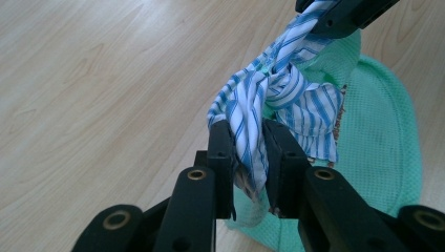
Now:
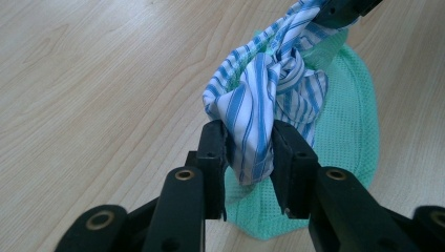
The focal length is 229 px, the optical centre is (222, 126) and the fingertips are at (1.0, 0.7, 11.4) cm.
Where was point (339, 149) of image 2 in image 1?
[377, 175]
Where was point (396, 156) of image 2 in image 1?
[439, 184]
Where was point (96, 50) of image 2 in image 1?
[131, 70]
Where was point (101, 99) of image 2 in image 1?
[138, 120]
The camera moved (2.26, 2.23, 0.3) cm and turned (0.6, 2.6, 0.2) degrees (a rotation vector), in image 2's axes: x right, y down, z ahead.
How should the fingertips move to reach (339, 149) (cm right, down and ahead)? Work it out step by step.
Match in image 1: (377, 175)
Lens distortion: small
Corrected for the turn = (377, 175) rotated by (-0.6, -2.6, -0.2) degrees = (363, 176)
Parallax in y = 176 − 149 = 27 px
Pixels from centre = 176 − 126 = 50 px
Depth = (focal length × move down − pixels from centre × move ahead) ÷ parallax = (229 × 2.23 − 50 × 0.3) ÷ 27 = (510.67 − 15) ÷ 27 = 495.67 ÷ 27 = 18.4 cm
Right of the camera = (x − centre x) × depth ÷ focal length = (339 − 222) × 18.4 ÷ 229 = 9.4 cm
Down from the camera = (y − centre y) × depth ÷ focal length = (149 − 126) × 18.4 ÷ 229 = 1.8 cm
Offset = (right, down, depth) − fingertips = (9.4, 1.8, 18.4) − (1.0, 0.7, 11.4) = (8.4, 1.1, 7.0) cm
If I closed now, would that point be between the fingertips? no
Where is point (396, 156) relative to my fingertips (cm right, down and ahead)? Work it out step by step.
Match in image 1: (439, 184)
Lens distortion: small
Corrected for the turn = (439, 184) rotated by (-0.6, -2.6, -0.2) degrees = (421, 183)
Parallax in y = 183 − 156 = 27 px
Pixels from centre = 183 − 126 = 57 px
Depth = (focal length × move down − pixels from centre × move ahead) ÷ parallax = (229 × 2.23 − 57 × 0.3) ÷ 27 = (510.67 − 17.1) ÷ 27 = 493.57 ÷ 27 = 18.3 cm
Right of the camera ≈ 14.1 cm
Down from the camera ≈ 2.5 cm
Offset = (right, down, depth) − fingertips = (14.1, 2.5, 18.3) − (1.0, 0.7, 11.4) = (13.1, 1.8, 6.9) cm
If I closed now, would that point be between the fingertips? no
